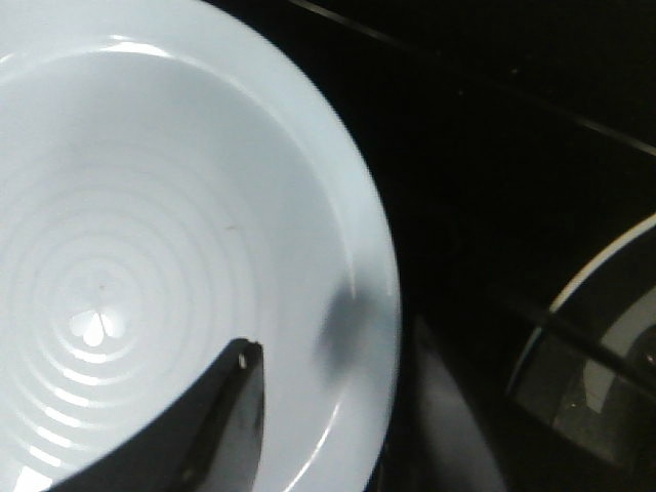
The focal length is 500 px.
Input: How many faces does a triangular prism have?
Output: A triangular prism has five faces.
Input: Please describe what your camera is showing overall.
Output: A large, shiny white dish with ringed ridges fills the left side, and the dark tips of the gripper reach in from the bottom. The background is a very dark surface with thin pale lines, and part of a dark round item with a lighter rim shows at the right edge.
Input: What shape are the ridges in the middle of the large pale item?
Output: Concentric circles
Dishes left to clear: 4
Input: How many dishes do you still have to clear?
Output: 4 dishes
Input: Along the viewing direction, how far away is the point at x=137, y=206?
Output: 147 millimeters
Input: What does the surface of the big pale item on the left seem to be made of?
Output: It seems to be made of a smooth, glossy material such as plastic or glazed ceramic.
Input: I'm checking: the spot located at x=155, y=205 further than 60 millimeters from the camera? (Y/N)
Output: Y
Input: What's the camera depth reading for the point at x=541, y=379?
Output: 129 millimeters
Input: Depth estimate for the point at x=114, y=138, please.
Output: 147 millimeters
